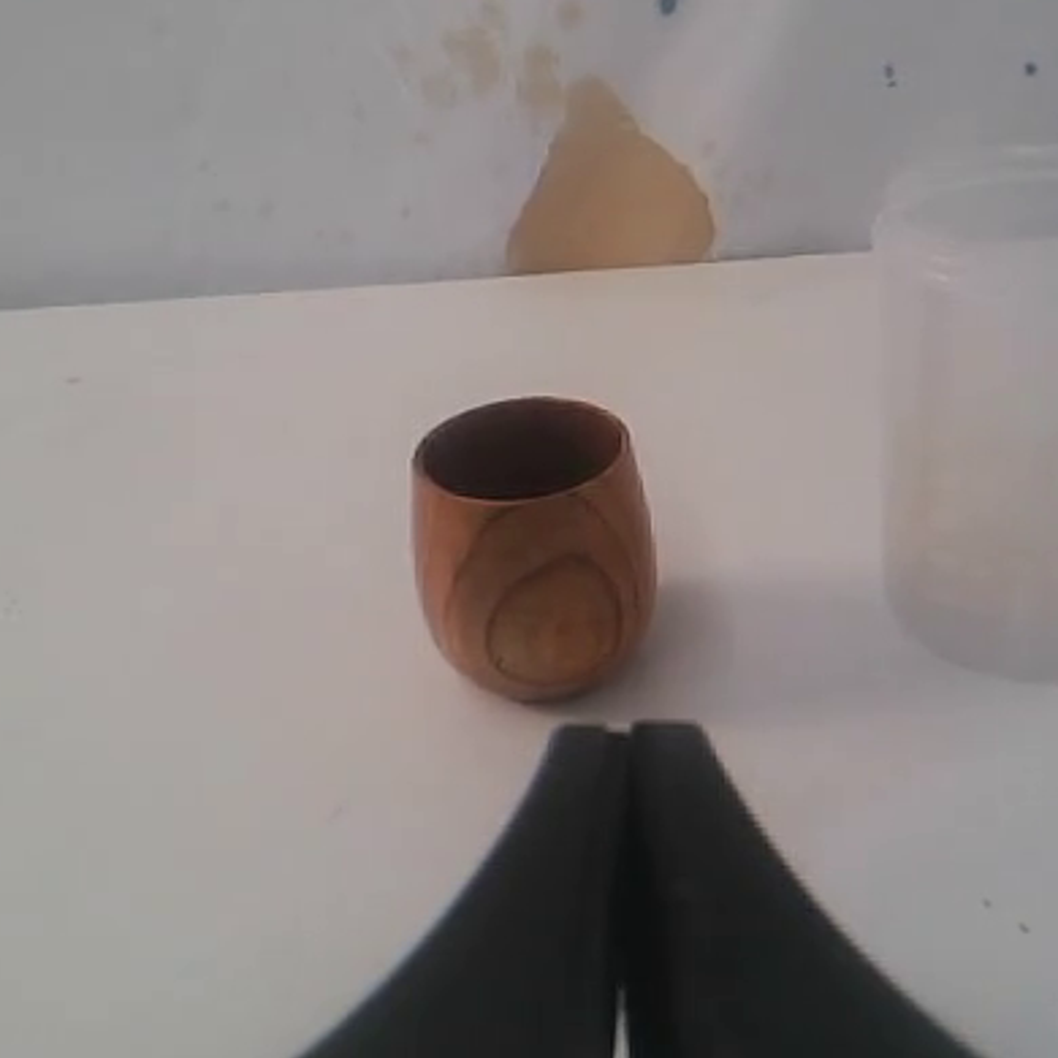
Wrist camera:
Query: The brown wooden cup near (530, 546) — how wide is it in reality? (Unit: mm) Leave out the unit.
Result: 69
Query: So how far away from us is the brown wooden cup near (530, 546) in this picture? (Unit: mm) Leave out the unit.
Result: 373
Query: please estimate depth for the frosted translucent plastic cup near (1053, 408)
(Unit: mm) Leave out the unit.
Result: 360
